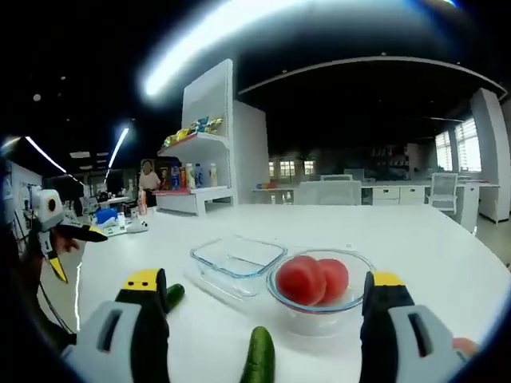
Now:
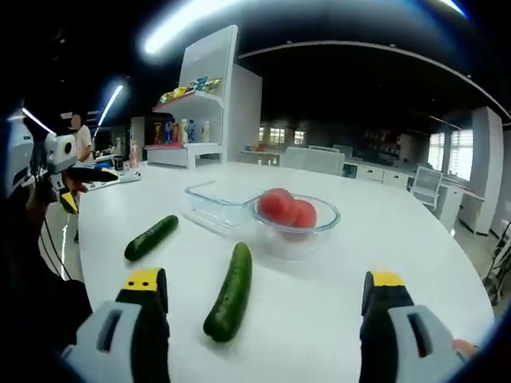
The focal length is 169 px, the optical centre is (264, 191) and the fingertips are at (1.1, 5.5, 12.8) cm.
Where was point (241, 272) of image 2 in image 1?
[262, 368]
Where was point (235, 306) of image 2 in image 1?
out of view
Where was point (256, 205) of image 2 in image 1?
[275, 278]
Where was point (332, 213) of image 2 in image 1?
[365, 267]
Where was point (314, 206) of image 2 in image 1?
[344, 262]
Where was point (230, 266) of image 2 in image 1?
[248, 359]
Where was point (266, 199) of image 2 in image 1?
[286, 273]
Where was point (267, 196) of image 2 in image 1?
[287, 270]
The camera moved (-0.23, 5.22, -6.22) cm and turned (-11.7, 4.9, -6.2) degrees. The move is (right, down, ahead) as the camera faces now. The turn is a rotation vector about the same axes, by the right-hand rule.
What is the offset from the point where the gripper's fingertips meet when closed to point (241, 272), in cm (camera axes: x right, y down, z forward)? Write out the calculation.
In image 1: (262, 368)
Lens distortion: too large to triangulate
Estimated depth ≈ 19.0 cm
Right of the camera ≈ -2.8 cm
Down from the camera ≈ 10.0 cm
Offset = (right, down, depth) - fingertips = (-2.8, 10.0, 19.0) - (1.1, 5.5, 12.8) = (-3.9, 4.5, 6.2) cm
Would the fingertips close on that exact spot? no
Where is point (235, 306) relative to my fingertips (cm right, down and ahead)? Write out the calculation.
In image 1: out of view, so can't triangulate
Estimated depth ≈ 13.9 cm
Right of the camera ≈ -2.9 cm
Down from the camera ≈ 11.5 cm
Offset = (right, down, depth) - fingertips = (-2.9, 11.5, 13.9) - (1.1, 5.5, 12.8) = (-4.0, 6.0, 1.1) cm
Would the fingertips close on that exact spot? no
